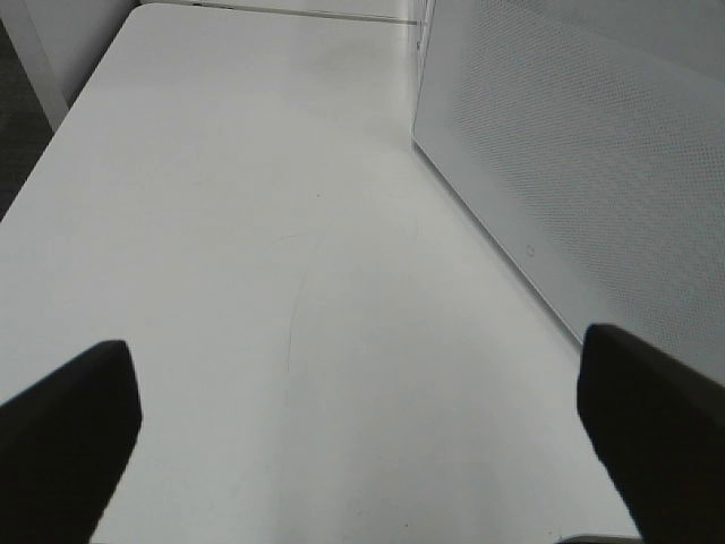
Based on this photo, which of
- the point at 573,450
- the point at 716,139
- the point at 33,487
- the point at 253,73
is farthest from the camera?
the point at 253,73

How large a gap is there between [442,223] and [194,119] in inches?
10.82

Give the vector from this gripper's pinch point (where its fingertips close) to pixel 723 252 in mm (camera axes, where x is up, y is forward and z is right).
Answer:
(29, 166, 184)

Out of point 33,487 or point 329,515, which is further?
point 329,515

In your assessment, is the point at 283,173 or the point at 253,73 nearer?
the point at 283,173

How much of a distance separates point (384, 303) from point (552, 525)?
7.26 inches

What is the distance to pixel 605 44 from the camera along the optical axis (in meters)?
0.314

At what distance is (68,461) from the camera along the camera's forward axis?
3.74 inches

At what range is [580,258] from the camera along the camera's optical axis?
38.7cm

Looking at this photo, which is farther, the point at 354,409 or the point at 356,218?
the point at 356,218

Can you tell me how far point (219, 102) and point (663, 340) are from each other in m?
0.464

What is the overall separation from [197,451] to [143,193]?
0.245 meters

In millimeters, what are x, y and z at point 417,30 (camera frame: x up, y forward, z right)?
(263, 681, 69)

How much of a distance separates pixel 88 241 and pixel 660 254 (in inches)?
16.40

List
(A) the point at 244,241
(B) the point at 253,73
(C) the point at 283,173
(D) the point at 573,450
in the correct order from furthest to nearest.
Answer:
(B) the point at 253,73, (C) the point at 283,173, (A) the point at 244,241, (D) the point at 573,450

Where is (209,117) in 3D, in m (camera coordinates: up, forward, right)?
(0.133, 0.574, -0.155)

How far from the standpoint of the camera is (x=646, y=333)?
0.351 m

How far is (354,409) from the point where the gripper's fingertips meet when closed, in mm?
270

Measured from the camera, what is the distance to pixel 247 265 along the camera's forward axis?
45.3 cm

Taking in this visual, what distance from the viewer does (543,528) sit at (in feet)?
1.111

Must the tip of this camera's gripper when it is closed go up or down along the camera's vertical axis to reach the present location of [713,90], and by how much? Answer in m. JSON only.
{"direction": "up", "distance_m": 0.106}

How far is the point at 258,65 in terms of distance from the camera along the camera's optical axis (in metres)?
0.640

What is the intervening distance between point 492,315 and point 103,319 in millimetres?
292

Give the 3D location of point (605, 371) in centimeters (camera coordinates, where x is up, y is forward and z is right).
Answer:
(-2.4, 11.1, 4.8)

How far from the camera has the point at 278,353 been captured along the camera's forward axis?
404 mm

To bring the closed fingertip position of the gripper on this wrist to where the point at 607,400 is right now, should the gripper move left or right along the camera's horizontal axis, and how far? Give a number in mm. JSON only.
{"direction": "right", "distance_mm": 49}

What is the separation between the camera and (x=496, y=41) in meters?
0.400
